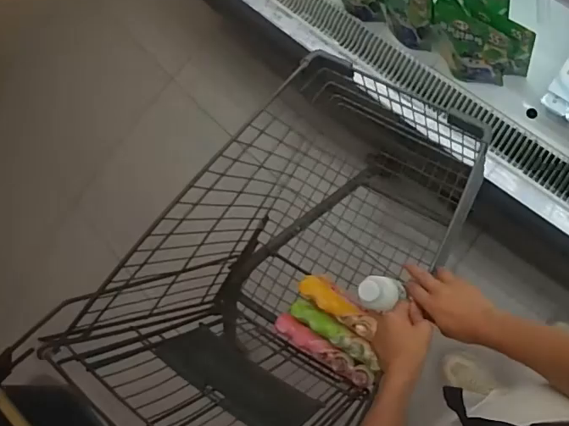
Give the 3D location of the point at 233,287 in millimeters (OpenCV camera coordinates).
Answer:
(-123, 171, 1195)

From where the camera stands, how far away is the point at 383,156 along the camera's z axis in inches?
43.35

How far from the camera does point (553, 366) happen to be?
44.7 centimetres

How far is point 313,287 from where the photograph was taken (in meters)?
0.979

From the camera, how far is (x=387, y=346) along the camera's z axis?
2.088 ft

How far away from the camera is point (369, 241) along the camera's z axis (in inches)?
42.28

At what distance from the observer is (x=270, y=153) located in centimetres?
100.3

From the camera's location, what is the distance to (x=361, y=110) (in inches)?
40.91

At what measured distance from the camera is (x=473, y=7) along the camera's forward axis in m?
0.930

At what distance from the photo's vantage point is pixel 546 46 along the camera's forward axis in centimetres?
96.1
